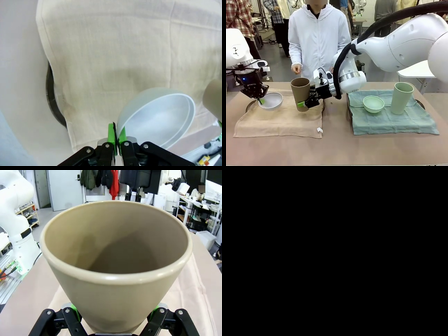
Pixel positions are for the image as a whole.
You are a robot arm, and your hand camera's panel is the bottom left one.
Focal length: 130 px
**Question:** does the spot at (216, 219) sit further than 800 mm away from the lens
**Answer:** yes

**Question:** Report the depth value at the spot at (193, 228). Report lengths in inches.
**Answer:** Looks like 86.8 in.

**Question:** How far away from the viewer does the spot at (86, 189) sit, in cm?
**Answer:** Depth: 341.3 cm.

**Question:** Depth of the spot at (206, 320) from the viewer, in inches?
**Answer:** I'd say 7.4 in.

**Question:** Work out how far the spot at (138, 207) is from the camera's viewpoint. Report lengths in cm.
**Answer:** Somewhere near 9.9 cm.

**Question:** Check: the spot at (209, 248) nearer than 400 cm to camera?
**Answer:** yes

